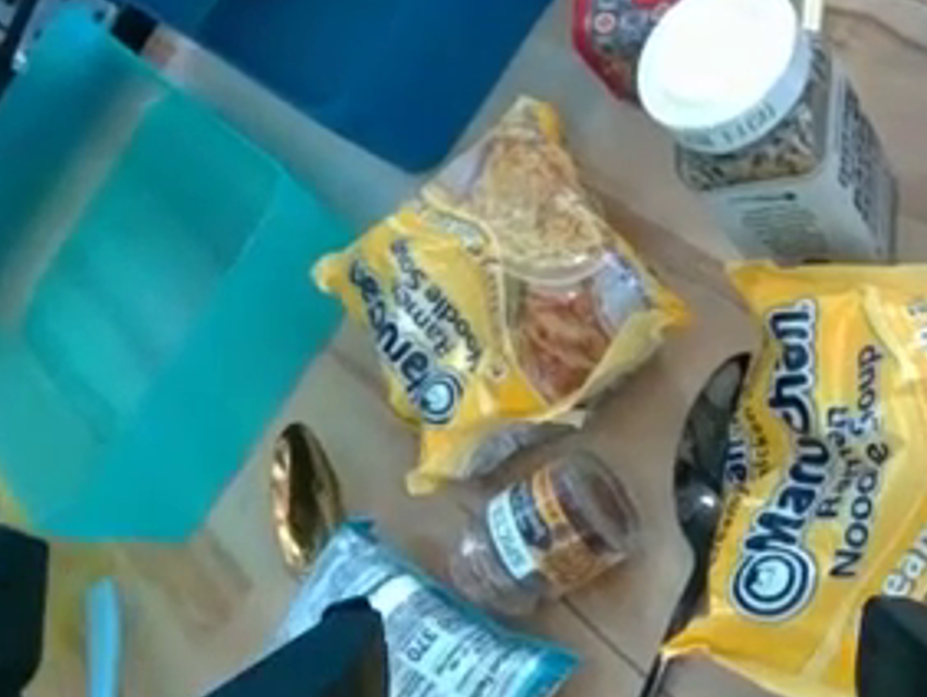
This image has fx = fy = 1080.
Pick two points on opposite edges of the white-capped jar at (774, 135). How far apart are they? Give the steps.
Real span ≈ 5.3 cm
Opposite edges: (688, 183), (852, 93)
Span in pixels = √((852 - 688)² + (183 - 93)²) = 187 px
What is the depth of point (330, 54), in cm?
53.9
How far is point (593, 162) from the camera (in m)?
0.430
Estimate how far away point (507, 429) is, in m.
0.377
